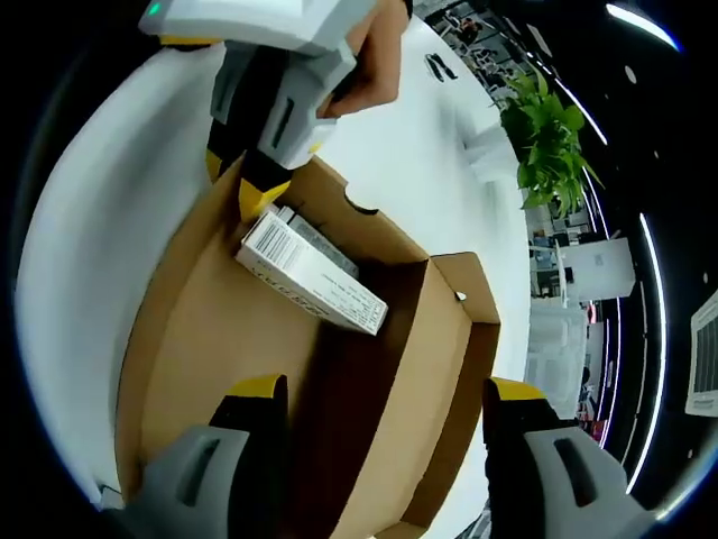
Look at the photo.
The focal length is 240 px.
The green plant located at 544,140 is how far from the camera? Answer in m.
0.351
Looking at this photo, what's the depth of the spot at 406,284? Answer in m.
0.194
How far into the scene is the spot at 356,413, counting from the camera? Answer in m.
0.160
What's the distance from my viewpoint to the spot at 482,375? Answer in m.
0.252
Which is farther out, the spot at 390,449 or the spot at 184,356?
spot at 390,449
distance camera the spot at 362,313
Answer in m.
0.175
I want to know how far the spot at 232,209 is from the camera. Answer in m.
0.158
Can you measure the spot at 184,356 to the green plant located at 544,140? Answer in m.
0.662
